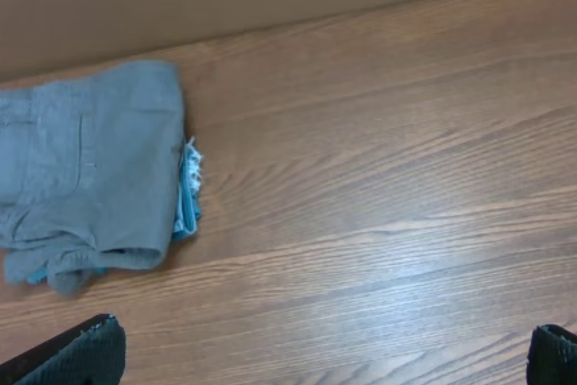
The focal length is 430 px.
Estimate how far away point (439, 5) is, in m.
0.713
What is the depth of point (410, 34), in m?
0.693
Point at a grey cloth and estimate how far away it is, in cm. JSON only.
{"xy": [83, 136], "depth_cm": 56.5}
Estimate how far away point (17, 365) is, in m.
0.068
